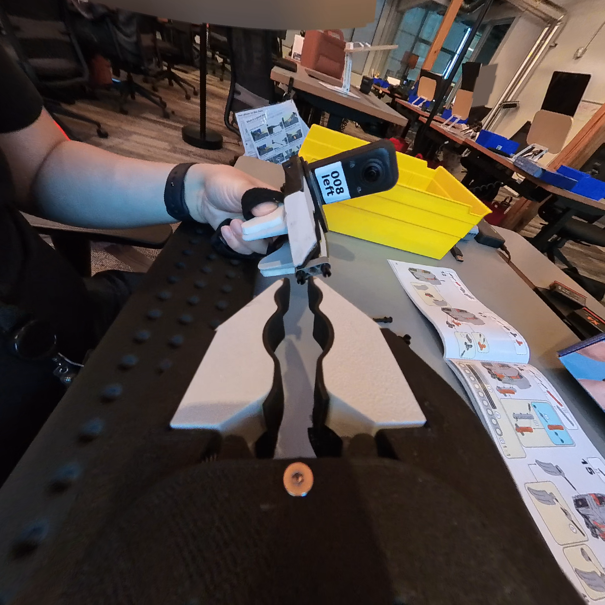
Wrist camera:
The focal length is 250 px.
- From the camera's point of view, is the spot at pixel column 161, row 340 or the spot at pixel column 454, row 206 farther away?
1. the spot at pixel column 454, row 206 2. the spot at pixel column 161, row 340
- 1. the spot at pixel column 454, row 206
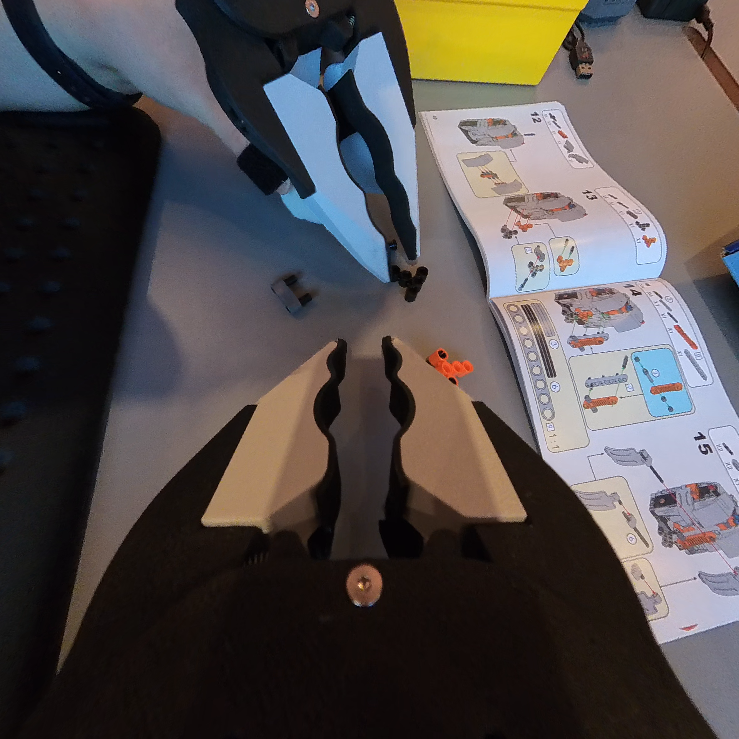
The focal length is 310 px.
- From the camera's point of view, is the spot at pixel column 241, row 584 or the spot at pixel column 388, row 355 farther away?
1. the spot at pixel column 388, row 355 2. the spot at pixel column 241, row 584
- 1. the spot at pixel column 388, row 355
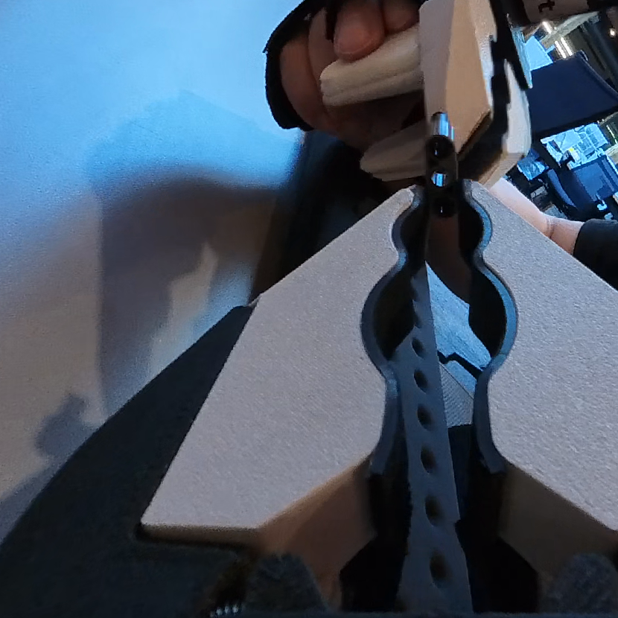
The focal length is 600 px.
- From the camera's point of view, is the spot at pixel column 297, row 459 or the spot at pixel column 477, row 198 farther away?
1. the spot at pixel column 477, row 198 2. the spot at pixel column 297, row 459
- 1. the spot at pixel column 477, row 198
